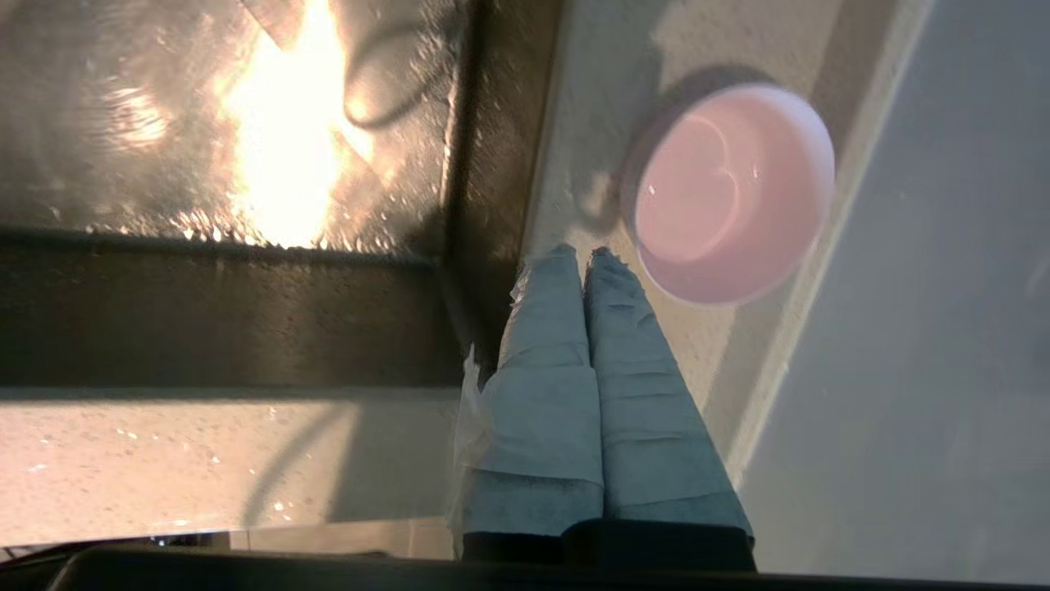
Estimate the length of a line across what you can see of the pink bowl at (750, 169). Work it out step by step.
Actual span ≈ 12.5 cm
Opposite edges: (666, 292), (799, 98)
Span in pixels = √((799 - 666)² + (292 - 98)²) = 235 px
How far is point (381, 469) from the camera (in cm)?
34.8
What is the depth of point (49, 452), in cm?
29.2
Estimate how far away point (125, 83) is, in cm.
41.7
